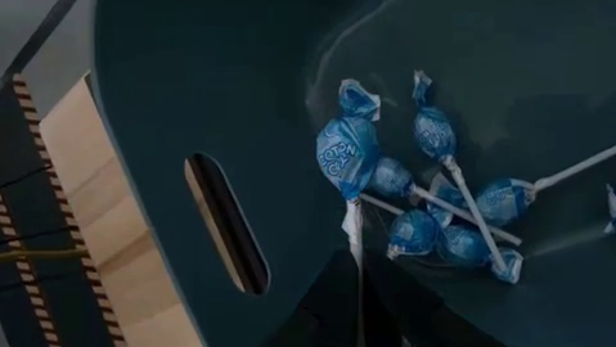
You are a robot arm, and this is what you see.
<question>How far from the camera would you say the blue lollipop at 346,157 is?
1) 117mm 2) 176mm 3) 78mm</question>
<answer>1</answer>
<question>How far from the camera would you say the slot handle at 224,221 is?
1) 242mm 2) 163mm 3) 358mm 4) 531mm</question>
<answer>2</answer>
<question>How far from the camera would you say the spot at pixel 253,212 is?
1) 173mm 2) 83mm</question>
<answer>1</answer>
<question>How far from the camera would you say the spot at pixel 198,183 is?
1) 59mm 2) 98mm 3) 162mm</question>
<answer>3</answer>
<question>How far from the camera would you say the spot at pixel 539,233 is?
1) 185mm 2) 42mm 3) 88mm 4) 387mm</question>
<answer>1</answer>
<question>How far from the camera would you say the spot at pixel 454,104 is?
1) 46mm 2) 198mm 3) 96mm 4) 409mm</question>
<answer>2</answer>
